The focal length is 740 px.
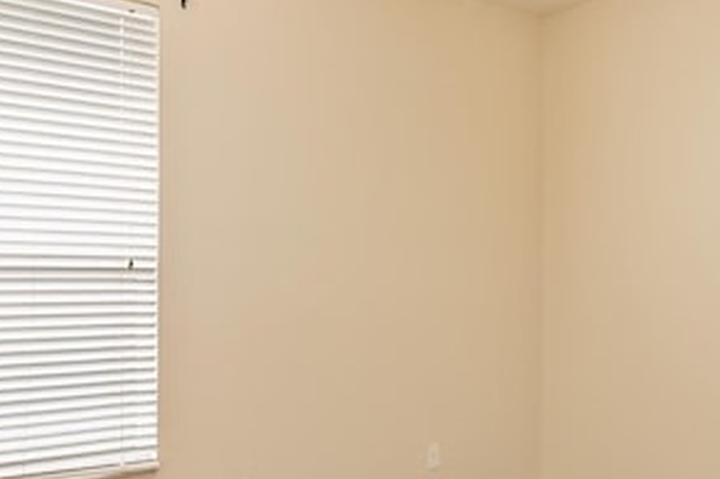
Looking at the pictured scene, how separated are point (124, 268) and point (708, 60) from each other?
290cm

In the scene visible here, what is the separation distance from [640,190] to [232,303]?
7.33 ft

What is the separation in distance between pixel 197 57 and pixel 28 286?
117 centimetres

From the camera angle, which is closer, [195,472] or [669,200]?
[195,472]

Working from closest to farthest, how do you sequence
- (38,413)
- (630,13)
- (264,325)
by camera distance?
1. (38,413)
2. (264,325)
3. (630,13)

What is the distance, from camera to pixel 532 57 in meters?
4.44

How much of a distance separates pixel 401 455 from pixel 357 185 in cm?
141

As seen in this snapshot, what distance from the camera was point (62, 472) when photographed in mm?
2760

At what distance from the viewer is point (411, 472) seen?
12.4 feet

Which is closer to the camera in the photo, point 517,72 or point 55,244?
point 55,244

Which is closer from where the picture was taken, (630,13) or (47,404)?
(47,404)

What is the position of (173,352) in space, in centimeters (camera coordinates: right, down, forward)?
(-78, 48, 307)

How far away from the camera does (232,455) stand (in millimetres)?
3185

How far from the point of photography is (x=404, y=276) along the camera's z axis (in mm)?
3816

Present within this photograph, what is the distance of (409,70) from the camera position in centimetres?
389

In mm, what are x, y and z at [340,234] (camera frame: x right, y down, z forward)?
(-92, -13, 3592)

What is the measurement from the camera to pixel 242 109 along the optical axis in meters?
3.30

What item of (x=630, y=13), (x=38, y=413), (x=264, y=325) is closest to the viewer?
(x=38, y=413)

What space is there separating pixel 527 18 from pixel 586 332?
1873 mm

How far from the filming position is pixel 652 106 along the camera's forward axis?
3882mm

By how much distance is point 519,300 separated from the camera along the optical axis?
4296 millimetres

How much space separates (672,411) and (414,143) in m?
1.92

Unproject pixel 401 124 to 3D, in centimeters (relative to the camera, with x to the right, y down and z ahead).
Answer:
(22, -58, 385)
